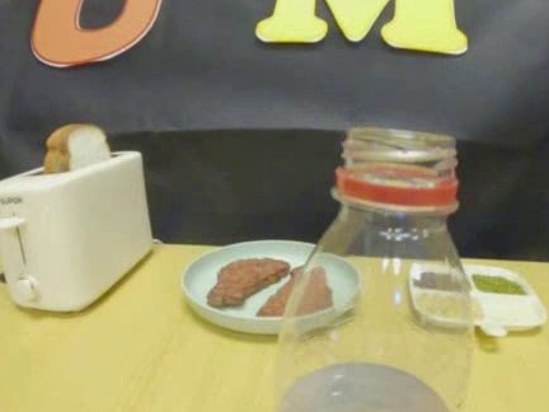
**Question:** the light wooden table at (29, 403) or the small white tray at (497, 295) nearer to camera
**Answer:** The light wooden table

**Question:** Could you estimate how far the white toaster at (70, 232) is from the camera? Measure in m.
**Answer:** 0.398m

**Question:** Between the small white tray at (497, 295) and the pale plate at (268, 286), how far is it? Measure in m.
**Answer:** 0.273m

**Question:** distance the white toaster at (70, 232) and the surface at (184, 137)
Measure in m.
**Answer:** 0.332m

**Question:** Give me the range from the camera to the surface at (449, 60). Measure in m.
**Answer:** 0.657m

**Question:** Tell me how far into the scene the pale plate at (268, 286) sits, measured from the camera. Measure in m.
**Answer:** 0.450m

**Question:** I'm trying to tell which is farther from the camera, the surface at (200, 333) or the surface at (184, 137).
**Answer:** The surface at (184, 137)

